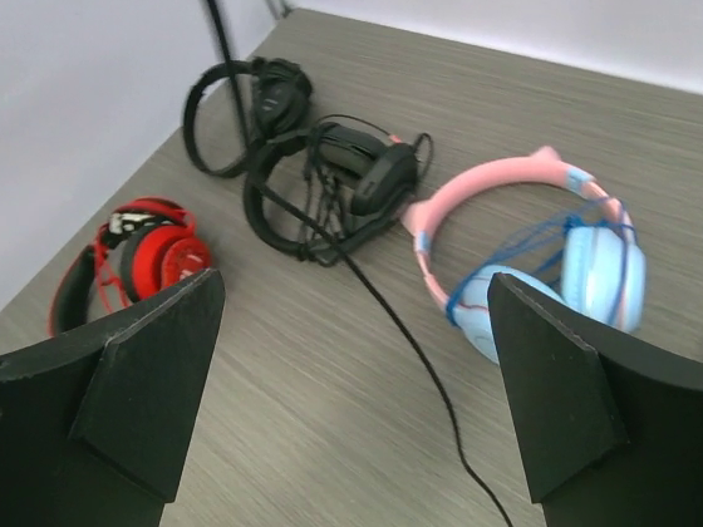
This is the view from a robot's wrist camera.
What direction, left or right, puts the gripper in line with the headphones at pixel <604, 257>?
Answer: Right
gripper to the headband: go left or go right?
Answer: Right
how far ahead along the gripper direction is the headband
Answer: Roughly 26.0 cm
How far in front of the end effector tip, along its axis, is the headphones at pixel <604, 257>?
Answer: Roughly 12.7 cm
